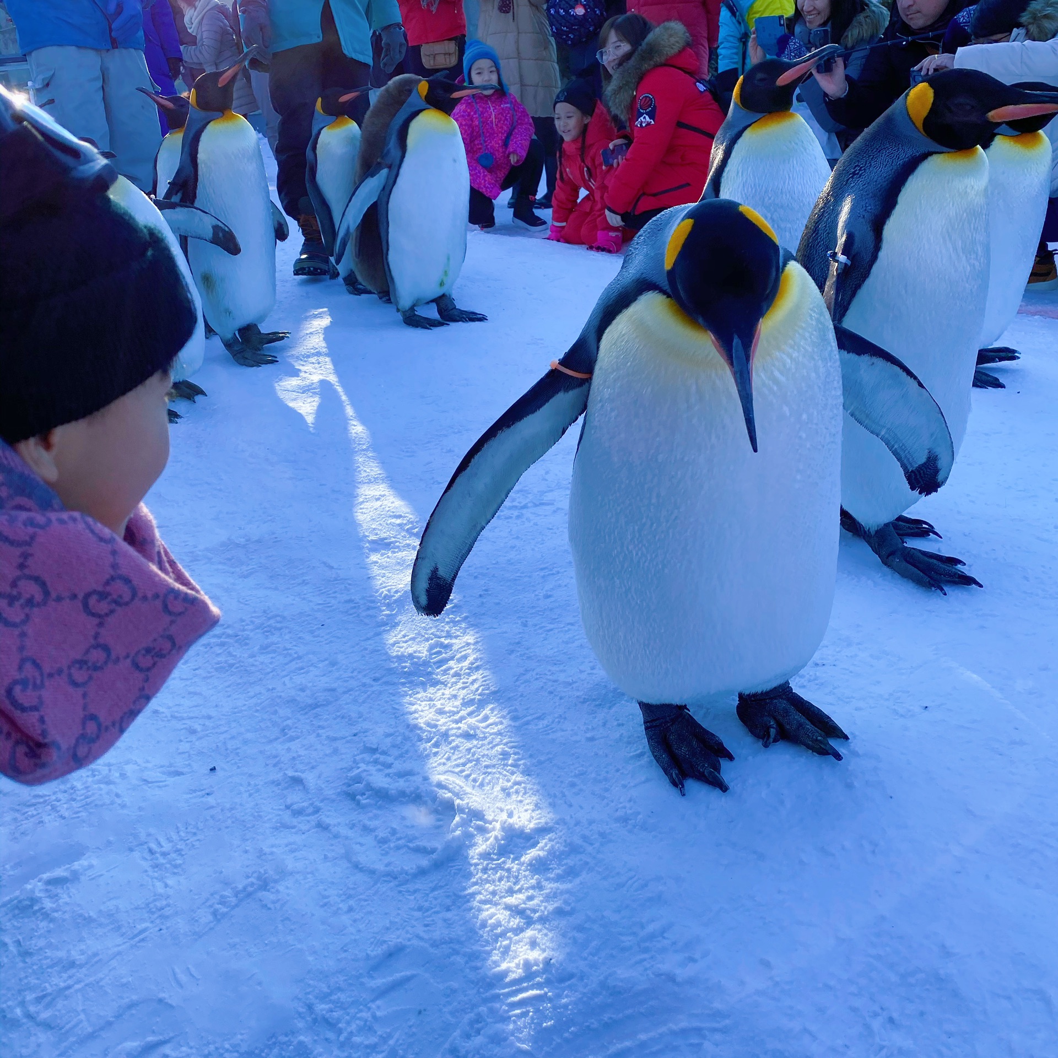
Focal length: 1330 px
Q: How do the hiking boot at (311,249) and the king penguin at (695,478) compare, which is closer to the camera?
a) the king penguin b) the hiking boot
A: a) the king penguin
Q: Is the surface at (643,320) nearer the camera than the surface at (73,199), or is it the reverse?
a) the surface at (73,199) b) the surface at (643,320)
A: a) the surface at (73,199)
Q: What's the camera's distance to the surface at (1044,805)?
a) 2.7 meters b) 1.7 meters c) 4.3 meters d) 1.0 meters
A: b) 1.7 meters
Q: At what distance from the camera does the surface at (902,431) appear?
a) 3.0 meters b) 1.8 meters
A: b) 1.8 meters
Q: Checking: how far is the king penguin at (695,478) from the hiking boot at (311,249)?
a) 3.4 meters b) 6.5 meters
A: a) 3.4 meters
